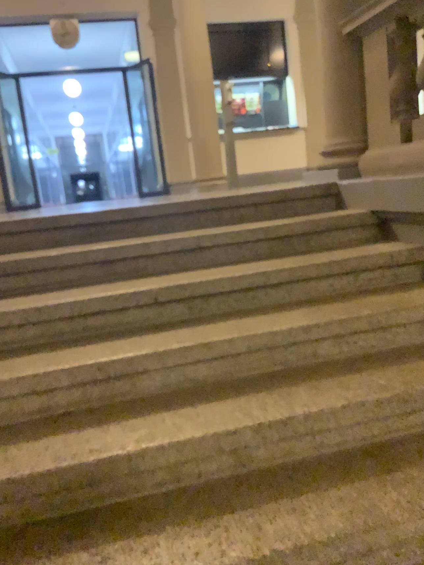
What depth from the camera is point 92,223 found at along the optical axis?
2619 mm

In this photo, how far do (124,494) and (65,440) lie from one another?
0.74ft

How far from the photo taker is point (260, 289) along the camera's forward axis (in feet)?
7.16

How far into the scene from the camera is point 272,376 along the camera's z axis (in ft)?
6.00

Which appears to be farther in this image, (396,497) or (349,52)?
(349,52)

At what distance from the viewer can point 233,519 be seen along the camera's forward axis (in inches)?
52.2

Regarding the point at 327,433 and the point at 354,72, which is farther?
the point at 354,72

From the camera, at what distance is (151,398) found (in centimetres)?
174

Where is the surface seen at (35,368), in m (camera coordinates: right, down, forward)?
(-0.57, 0.28, 1.72)

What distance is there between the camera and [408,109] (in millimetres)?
2639

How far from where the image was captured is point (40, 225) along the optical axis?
8.46 ft

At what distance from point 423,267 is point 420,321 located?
40cm

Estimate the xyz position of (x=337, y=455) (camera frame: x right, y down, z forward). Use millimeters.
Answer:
(367, 507, 1559)

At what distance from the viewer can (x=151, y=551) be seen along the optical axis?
4.07ft

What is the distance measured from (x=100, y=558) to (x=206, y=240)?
154 centimetres

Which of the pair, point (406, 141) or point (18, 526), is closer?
point (18, 526)

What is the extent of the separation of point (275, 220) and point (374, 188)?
49 centimetres

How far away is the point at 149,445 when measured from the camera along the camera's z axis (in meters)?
1.46

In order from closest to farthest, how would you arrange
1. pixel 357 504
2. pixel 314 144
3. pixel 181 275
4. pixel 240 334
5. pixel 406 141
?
pixel 357 504
pixel 240 334
pixel 181 275
pixel 406 141
pixel 314 144

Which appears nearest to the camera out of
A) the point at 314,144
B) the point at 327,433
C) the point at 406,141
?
the point at 327,433

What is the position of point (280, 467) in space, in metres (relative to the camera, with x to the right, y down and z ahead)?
(0.20, 0.53, 1.52)

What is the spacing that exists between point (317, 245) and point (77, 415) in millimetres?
1367

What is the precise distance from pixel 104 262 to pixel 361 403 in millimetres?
1289
